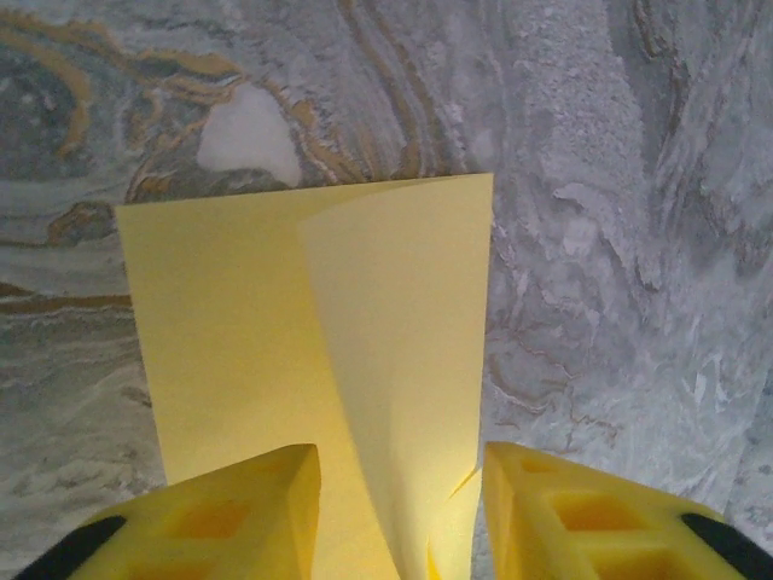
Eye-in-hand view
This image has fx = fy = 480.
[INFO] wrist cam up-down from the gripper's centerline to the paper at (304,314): 20 mm up
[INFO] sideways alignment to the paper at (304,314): 21 mm to the left
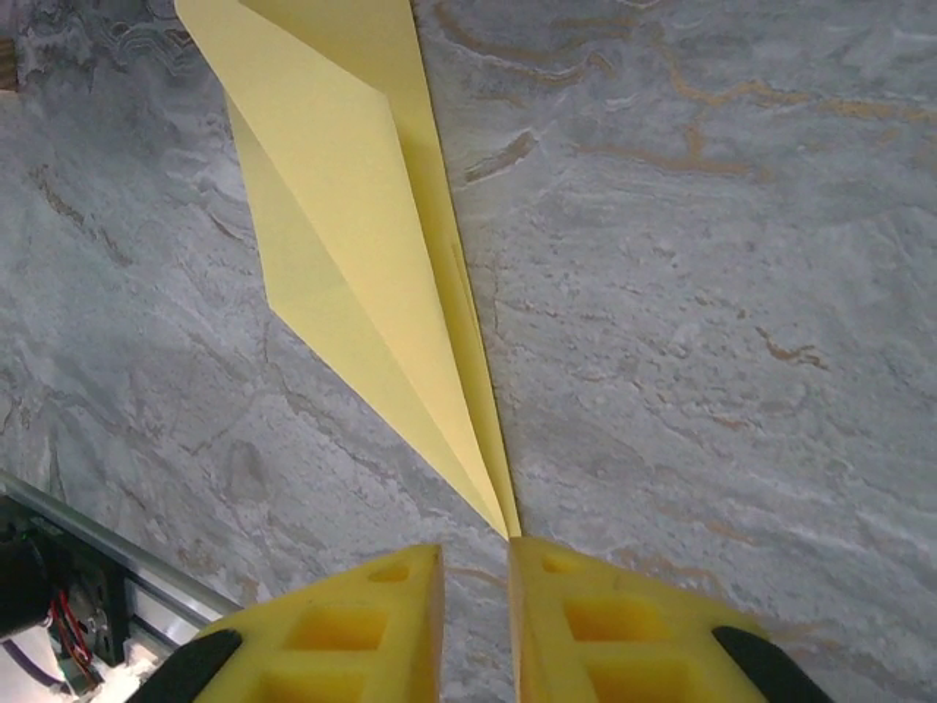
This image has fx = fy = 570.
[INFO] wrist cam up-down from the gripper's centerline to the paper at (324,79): 73 mm up
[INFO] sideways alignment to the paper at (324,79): 43 mm to the left
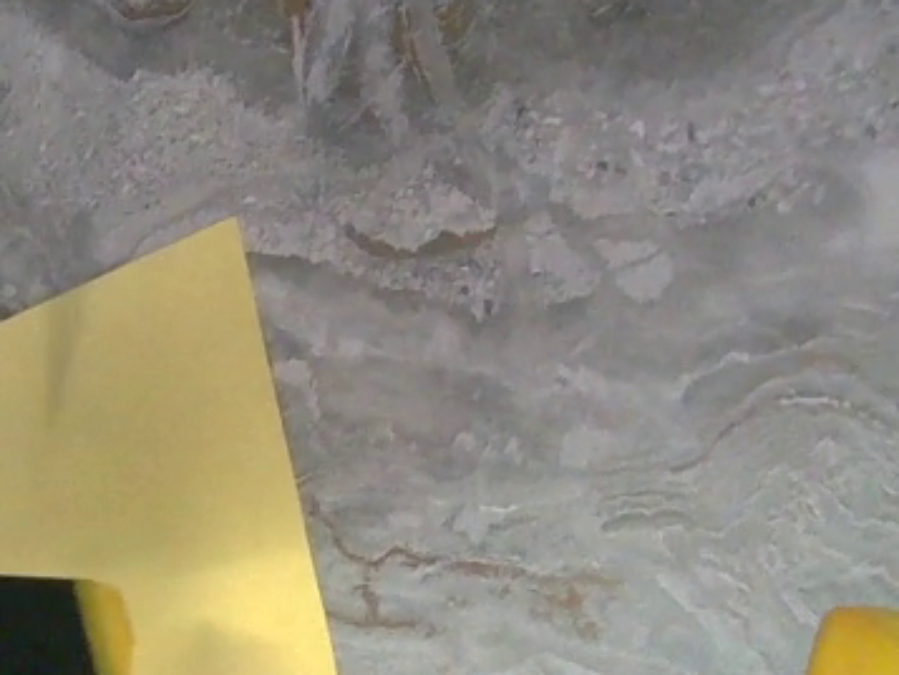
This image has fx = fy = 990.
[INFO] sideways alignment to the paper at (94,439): 68 mm to the left
